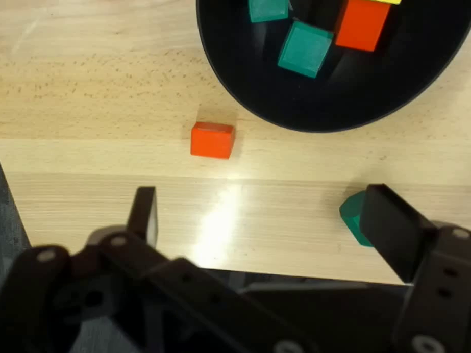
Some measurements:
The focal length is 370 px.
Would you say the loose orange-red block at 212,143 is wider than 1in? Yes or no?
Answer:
yes
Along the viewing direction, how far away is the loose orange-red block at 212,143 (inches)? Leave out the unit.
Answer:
13.7
